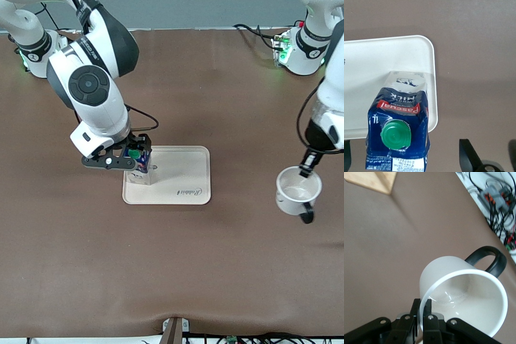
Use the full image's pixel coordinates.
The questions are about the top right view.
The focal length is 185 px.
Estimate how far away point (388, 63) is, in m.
0.393
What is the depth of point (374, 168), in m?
0.217
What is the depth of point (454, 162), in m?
0.451
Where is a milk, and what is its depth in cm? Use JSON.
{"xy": [399, 127], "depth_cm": 20.4}
